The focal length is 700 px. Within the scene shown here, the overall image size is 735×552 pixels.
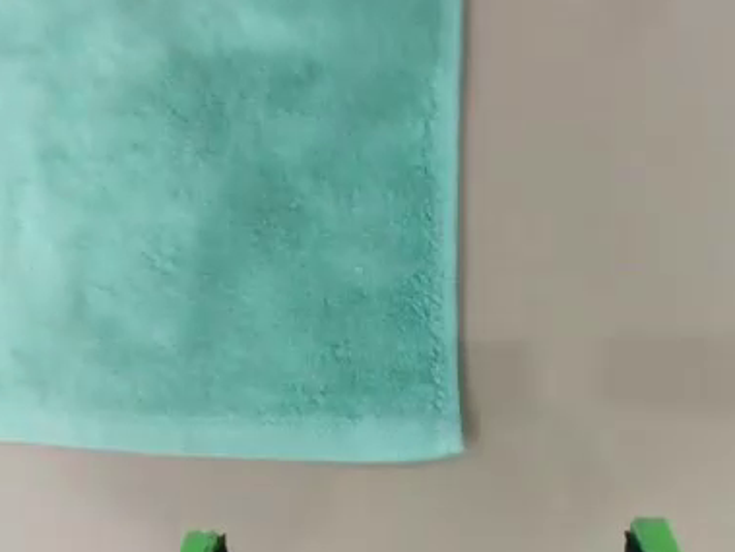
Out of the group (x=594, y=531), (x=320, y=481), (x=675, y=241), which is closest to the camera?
(x=675, y=241)

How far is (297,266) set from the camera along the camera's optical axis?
25.5 centimetres

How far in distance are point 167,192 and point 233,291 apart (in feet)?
0.150

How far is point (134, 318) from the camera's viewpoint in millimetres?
273

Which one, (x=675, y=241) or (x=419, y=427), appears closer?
(x=675, y=241)

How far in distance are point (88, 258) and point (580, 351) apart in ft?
0.641

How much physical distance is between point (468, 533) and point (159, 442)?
0.132 metres

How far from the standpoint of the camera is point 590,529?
0.247 meters

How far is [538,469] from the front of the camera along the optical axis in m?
0.248

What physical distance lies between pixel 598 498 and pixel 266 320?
0.142m

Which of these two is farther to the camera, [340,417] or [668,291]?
[340,417]

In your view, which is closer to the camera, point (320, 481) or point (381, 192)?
point (381, 192)

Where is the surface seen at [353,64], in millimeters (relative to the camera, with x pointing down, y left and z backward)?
(-74, 6, -239)

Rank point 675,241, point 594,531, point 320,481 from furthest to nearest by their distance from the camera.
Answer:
point 320,481
point 594,531
point 675,241

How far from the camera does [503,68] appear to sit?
229 millimetres

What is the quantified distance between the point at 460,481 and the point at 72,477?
0.177 metres

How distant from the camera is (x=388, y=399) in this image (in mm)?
255

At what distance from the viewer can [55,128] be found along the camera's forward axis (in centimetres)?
26.8

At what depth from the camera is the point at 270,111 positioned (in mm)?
248

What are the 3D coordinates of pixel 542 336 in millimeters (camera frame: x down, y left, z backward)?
(21, -61, -240)

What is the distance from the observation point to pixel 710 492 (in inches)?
9.21

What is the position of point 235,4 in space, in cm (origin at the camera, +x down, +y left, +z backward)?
(-10.0, 4.9, -24.4)

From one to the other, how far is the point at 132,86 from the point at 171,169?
0.037 m
